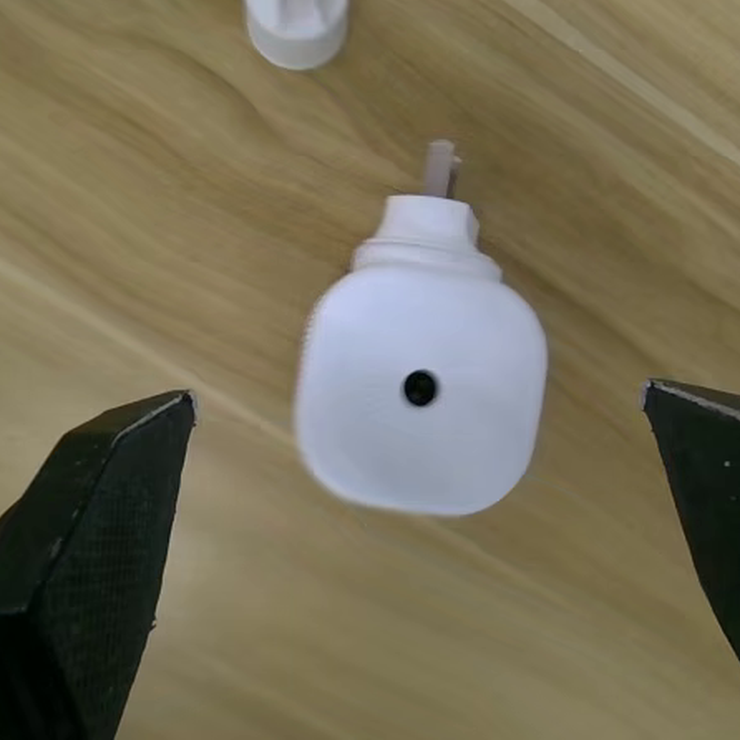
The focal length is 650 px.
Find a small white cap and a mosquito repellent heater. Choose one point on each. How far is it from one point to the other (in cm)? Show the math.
Small white cap: pixel (296, 5), depth ≈ 16.3 cm
Mosquito repellent heater: pixel (420, 385), depth ≈ 12.6 cm
Difference across the image ≈ 9.7 cm
Depth difference = 16.3 - 12.6 = 3.7 cm
Total distance = sqrt(difference across the image^2 + depth difference^2) = sqrt(9.7^2 + 3.7^2) = 10.4 cm
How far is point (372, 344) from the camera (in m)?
0.125
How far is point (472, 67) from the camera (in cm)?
18.4
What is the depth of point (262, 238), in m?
0.181
